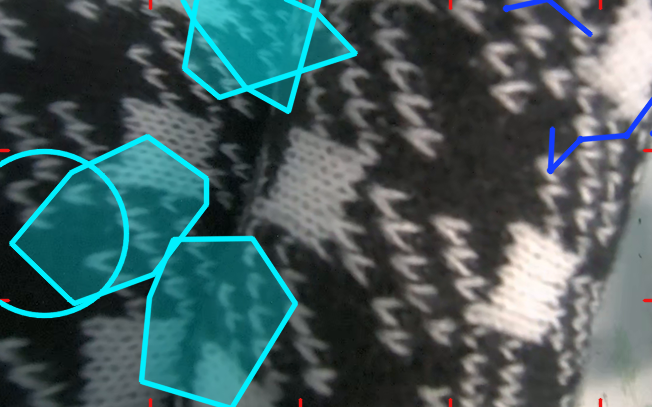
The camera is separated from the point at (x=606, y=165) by 61 mm.
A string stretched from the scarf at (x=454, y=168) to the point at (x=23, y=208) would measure 84 mm.
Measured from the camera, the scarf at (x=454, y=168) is 61 mm away.
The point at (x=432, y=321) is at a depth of 64 mm.
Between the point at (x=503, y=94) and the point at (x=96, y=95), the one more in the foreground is the point at (x=503, y=94).
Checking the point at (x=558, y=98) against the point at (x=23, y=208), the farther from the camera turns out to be the point at (x=23, y=208).
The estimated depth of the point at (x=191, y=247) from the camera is 99 mm.
